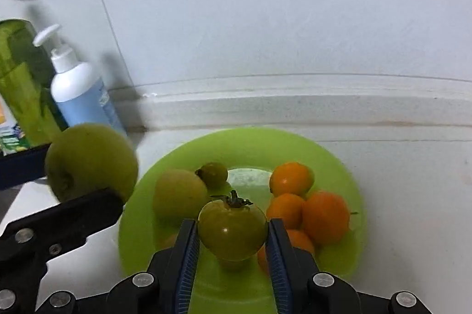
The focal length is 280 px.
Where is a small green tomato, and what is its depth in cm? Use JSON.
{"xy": [232, 229], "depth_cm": 10.9}
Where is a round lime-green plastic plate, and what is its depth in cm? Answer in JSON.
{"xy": [319, 152], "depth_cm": 27.8}
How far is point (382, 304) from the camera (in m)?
0.068
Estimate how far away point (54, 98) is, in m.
0.266
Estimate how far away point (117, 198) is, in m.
0.114
